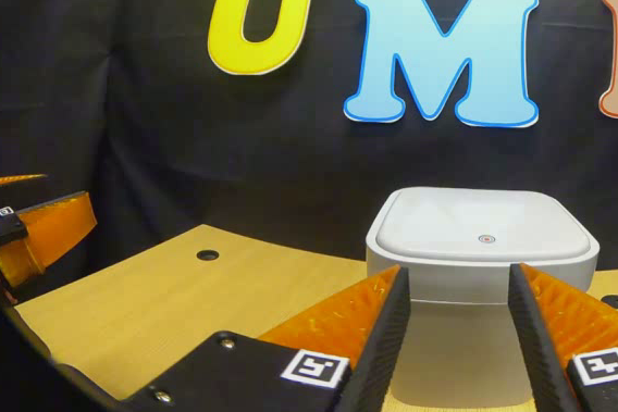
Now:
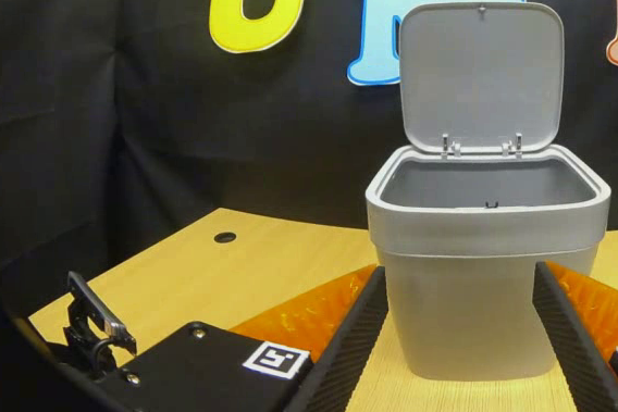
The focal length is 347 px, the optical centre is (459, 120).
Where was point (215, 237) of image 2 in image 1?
[198, 254]
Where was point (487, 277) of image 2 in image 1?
[476, 322]
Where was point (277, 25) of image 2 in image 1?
[277, 51]
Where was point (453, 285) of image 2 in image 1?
[443, 327]
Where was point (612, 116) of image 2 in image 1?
[599, 165]
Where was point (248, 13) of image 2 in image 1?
[248, 35]
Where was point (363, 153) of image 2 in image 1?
[355, 188]
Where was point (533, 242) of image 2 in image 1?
hidden
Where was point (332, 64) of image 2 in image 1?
[328, 96]
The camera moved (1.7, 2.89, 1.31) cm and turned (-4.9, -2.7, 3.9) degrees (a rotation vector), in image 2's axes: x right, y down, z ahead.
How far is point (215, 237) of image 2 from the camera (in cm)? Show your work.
Match in image 1: (198, 254)
Lens distortion: too large to triangulate
Estimated depth ≈ 60.2 cm
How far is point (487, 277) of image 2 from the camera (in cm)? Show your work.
Match in image 1: (476, 322)
Lens distortion: too large to triangulate
Estimated depth ≈ 25.6 cm
